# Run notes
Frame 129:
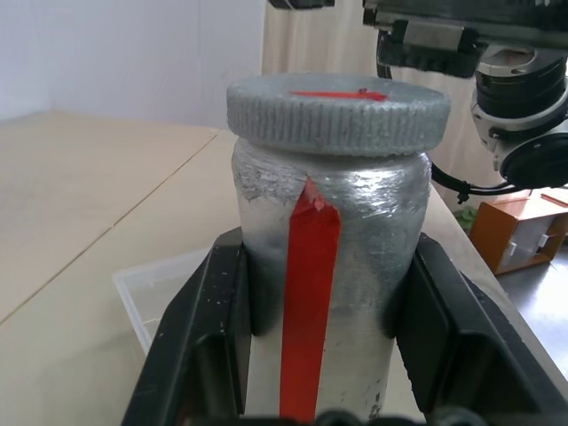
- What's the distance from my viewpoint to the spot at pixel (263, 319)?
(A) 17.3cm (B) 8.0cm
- B
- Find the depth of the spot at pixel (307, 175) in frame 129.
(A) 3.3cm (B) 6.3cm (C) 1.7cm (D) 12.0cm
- B
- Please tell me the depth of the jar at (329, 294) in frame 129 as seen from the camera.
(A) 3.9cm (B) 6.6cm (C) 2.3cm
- B
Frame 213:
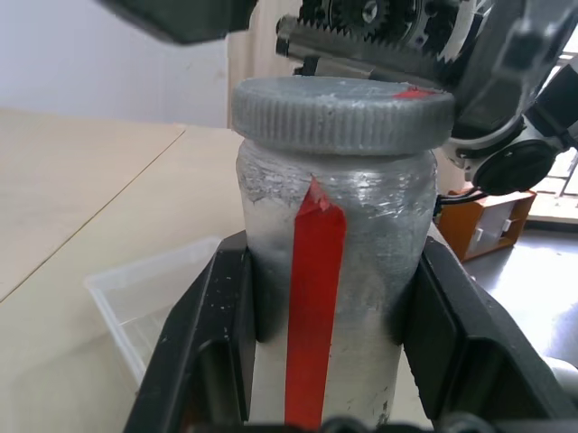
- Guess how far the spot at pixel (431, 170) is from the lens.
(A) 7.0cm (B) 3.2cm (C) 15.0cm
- A
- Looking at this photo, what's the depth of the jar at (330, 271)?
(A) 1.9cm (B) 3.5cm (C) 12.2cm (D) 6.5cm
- D
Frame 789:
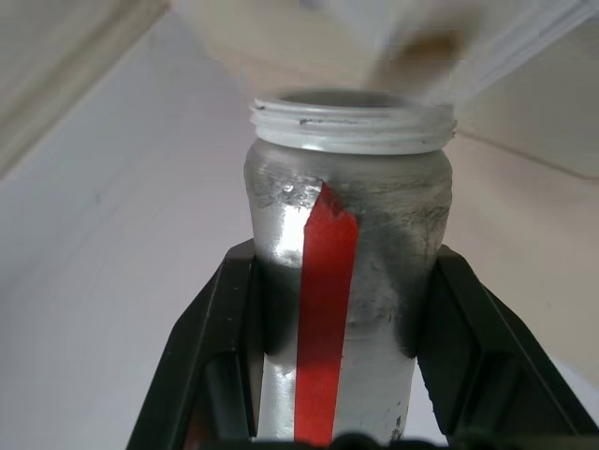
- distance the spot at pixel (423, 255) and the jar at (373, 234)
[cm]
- 1.3cm
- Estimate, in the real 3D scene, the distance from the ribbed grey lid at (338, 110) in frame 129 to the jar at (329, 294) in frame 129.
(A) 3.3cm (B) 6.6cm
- A
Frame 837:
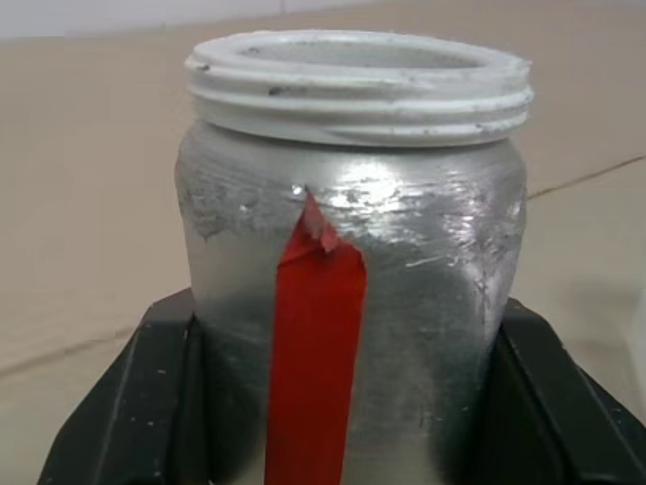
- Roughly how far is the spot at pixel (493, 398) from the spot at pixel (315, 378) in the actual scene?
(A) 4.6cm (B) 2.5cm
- B
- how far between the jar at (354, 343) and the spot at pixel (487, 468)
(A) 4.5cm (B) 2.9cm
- B
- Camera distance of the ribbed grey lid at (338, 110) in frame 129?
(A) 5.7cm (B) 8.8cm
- A
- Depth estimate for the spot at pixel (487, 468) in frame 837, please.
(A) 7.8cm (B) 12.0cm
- A
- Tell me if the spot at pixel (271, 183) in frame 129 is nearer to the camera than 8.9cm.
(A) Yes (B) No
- A
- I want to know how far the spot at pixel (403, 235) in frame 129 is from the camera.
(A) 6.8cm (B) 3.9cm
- A
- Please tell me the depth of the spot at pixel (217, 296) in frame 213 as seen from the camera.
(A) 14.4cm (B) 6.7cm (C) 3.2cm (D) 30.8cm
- B
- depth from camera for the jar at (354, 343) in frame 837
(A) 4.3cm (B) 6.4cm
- B
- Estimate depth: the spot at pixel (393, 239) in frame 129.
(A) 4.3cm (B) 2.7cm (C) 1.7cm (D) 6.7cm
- D
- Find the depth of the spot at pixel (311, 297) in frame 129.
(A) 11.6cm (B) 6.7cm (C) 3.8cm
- B
